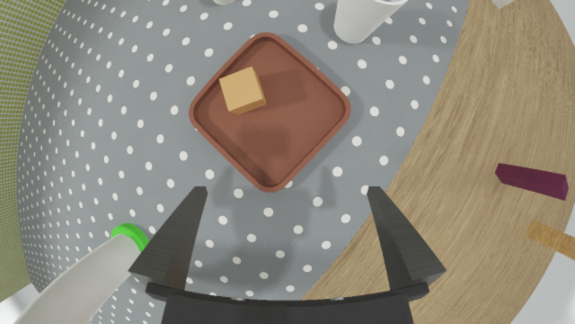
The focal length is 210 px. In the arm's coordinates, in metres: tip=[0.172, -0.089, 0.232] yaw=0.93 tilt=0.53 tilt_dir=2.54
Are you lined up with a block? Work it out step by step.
Block: pixel (243, 91)
Spot straight below the gripper: (289, 164)
Offset right in the image ≈ -0.049 m
Offset up in the image ≈ 0.084 m
Image right, in the arm's axes = (cos(yaw), sin(yaw)) = (cos(0.93), sin(0.93)) = (0.598, 0.802)
Image up, in the arm's axes = (-sin(yaw), cos(yaw)) = (-0.802, 0.598)
Move = offset right × image right + offset up × image up = -0.049 × (0.598, 0.802) + 0.084 × (-0.802, 0.598) = (-0.097, 0.011) m
New position = tip + move = (0.172, -0.089) + (-0.097, 0.011) = (0.075, -0.078) m
Length of the move = √((-0.097)² + 0.011²) = 0.098 m
Lined up (within 0.02 m)? 0.098 ≥ 0.02, so no
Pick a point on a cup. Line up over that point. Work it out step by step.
Cup: pixel (362, 17)
Spot straight below the gripper: (289, 164)
Offset right in the image ≈ 0.074 m
Offset up in the image ≈ 0.158 m
Image right, in the arm's axes = (cos(yaw), sin(yaw)) = (cos(0.93), sin(0.93)) = (0.598, 0.802)
Image up, in the arm's axes = (-sin(yaw), cos(yaw)) = (-0.802, 0.598)
Move = offset right × image right + offset up × image up = 0.074 × (0.598, 0.802) + 0.158 × (-0.802, 0.598) = (-0.082, 0.154) m
New position = tip + move = (0.172, -0.089) + (-0.082, 0.154) = (0.090, 0.065) m
Length of the move = √((-0.082)² + 0.154²) = 0.174 m
Already lined up (within 0.02 m)? 0.174 ≥ 0.02, so no
